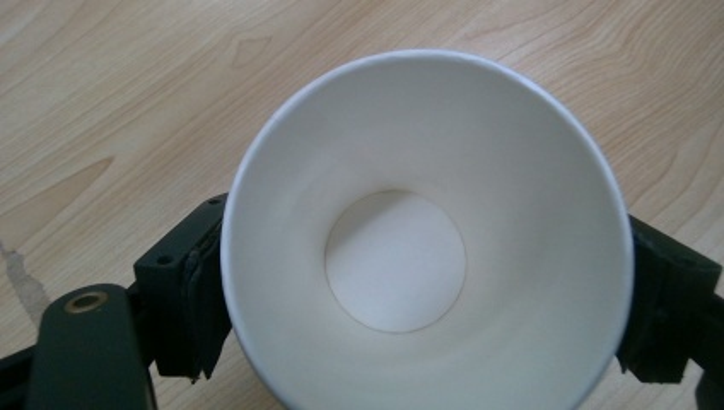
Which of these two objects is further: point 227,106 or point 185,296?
point 227,106

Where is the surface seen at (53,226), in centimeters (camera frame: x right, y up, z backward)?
(-12.2, -0.9, -14.6)

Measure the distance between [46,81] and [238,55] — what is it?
83 millimetres

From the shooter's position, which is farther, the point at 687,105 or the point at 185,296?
the point at 687,105

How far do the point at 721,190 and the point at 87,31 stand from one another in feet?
0.912

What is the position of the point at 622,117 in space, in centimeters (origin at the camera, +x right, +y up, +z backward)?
(11.1, 3.7, -15.5)

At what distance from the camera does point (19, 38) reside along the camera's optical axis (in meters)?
0.163

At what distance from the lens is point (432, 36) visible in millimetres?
164

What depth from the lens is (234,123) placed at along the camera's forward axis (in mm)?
155

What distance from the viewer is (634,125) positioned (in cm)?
15.5

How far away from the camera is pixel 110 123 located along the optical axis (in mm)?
155

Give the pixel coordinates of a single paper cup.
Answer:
(427,248)

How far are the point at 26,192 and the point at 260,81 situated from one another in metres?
0.104

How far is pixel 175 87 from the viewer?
6.23 inches

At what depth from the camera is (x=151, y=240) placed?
0.144 metres

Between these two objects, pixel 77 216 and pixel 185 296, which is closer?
pixel 185 296

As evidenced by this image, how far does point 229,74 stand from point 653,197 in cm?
18.3

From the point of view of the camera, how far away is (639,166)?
0.151 m
